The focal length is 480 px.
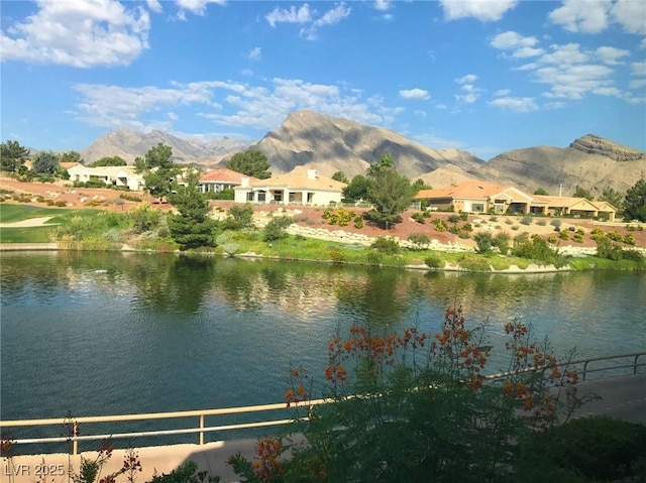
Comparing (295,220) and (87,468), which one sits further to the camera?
(295,220)

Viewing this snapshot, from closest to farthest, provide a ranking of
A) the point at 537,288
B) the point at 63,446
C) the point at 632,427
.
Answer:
the point at 632,427 → the point at 63,446 → the point at 537,288

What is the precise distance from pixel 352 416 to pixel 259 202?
71.9 m

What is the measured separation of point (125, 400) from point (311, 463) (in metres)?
12.6

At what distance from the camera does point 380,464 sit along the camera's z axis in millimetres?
5211

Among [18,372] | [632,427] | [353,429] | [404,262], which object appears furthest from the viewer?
[404,262]

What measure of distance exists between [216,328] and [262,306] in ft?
19.8

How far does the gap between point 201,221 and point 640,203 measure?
7135 centimetres

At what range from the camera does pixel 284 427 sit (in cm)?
635

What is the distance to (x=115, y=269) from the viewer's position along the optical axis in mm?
43125

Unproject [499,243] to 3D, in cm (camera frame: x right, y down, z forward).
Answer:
(2154, 25, 5834)

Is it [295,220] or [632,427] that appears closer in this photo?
[632,427]

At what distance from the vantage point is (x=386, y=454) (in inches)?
199

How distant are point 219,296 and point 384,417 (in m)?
28.6

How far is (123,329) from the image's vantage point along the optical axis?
24.7m

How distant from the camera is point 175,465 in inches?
348

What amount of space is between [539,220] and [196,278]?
51.5 m

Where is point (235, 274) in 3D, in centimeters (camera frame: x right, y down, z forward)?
(-788, 301, 4306)

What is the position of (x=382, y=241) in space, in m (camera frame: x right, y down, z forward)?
(6.96, 0.00, 56.19)

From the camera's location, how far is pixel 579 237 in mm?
64312

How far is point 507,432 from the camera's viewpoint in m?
5.55

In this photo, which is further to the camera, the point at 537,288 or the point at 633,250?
the point at 633,250

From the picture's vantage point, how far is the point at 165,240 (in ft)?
191
